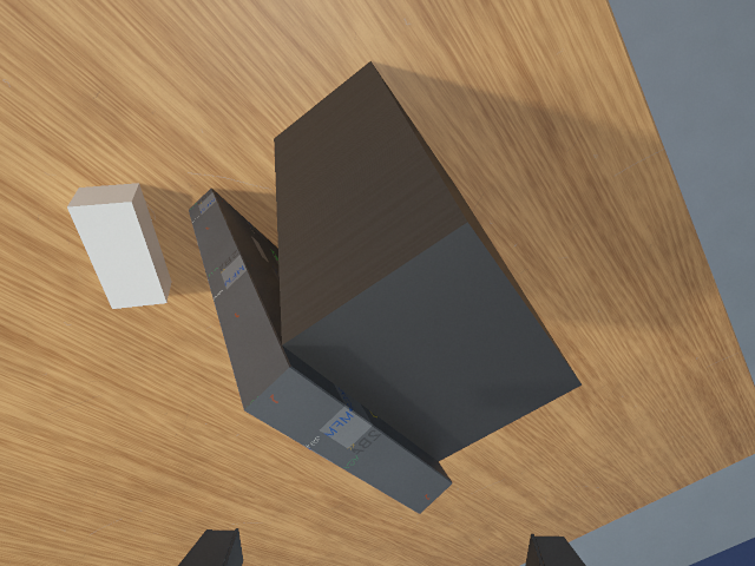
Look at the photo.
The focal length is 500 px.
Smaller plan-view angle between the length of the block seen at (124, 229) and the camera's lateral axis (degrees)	90
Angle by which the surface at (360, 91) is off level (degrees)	90
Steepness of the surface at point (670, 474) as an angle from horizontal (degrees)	0
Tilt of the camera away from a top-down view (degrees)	40
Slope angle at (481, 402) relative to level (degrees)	0
